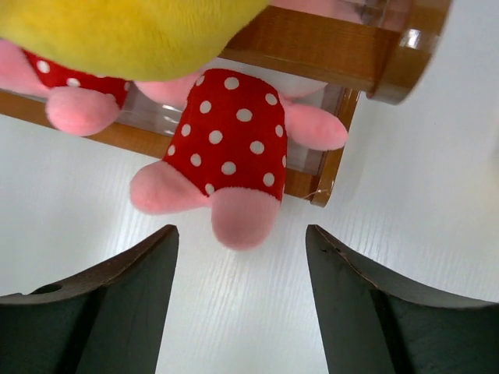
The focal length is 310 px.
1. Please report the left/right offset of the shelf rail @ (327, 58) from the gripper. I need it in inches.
Right by 1.2 inches
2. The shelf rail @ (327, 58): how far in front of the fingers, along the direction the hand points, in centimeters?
2.3 centimeters
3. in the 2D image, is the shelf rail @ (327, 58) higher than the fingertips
Yes
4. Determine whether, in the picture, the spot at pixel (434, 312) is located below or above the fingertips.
Below
